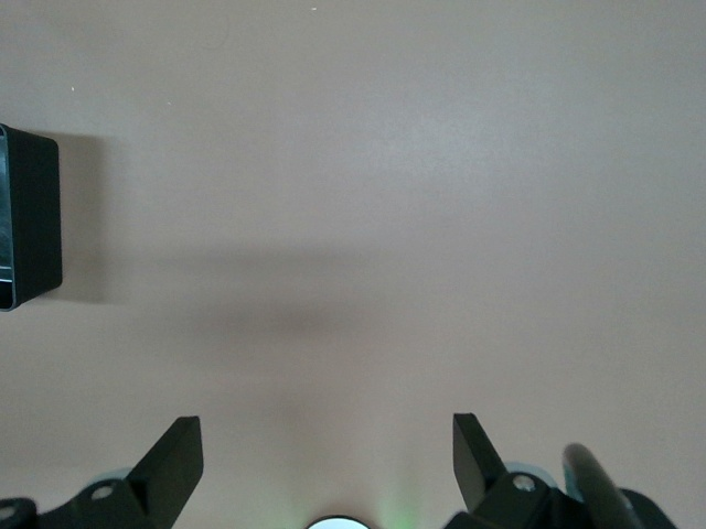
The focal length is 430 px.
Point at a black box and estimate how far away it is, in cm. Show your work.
Location: (30, 209)
Opposite edges: (30, 135), (30, 298)
Size in the image = 298 - 135 = 163 px
Actual size ≈ 21.4 cm
Distance from the camera = focal length × actual size / size in the image = 430 × 21.4 / 163 = 56.5 cm
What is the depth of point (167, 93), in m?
0.60
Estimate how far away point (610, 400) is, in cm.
66.0
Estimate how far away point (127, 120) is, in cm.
60.9
